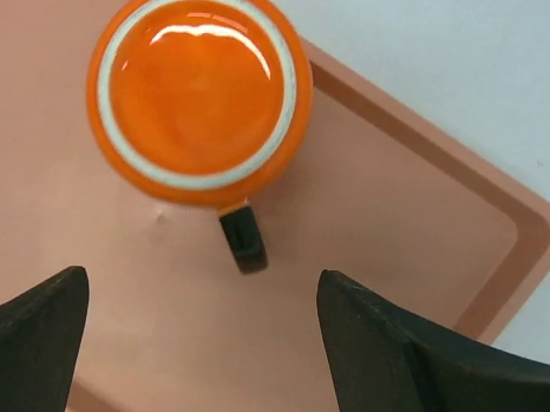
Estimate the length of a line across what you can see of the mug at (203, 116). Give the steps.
Actual span ~ 7.9 cm
Endpoints: (87, 83), (298, 144)
Span in pixels = sqrt((298 - 87)**2 + (144 - 83)**2) = 220 px
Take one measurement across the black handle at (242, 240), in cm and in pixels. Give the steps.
Actual span ~ 1.4 cm
Endpoints: (229, 245), (260, 235)
Span in pixels = sqrt((260 - 229)**2 + (245 - 235)**2) = 33 px
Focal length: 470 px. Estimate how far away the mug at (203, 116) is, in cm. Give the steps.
Distance from the camera = focal length * actual span / span in pixels = 470 * 7.9 / 220 = 16.9 cm
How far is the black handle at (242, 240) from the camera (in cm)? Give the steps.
Distance from the camera = focal length * actual span / span in pixels = 470 * 1.4 / 33 = 19.9 cm
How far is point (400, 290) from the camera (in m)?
0.250
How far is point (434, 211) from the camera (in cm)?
24.6
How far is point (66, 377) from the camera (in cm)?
12.7
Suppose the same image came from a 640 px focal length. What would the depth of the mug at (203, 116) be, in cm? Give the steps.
Distance from the camera = focal length * actual span / span in pixels = 640 * 7.9 / 220 = 23.0 cm
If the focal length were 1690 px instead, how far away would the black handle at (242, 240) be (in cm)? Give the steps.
Distance from the camera = focal length * actual span / span in pixels = 1690 * 1.4 / 33 = 71.7 cm
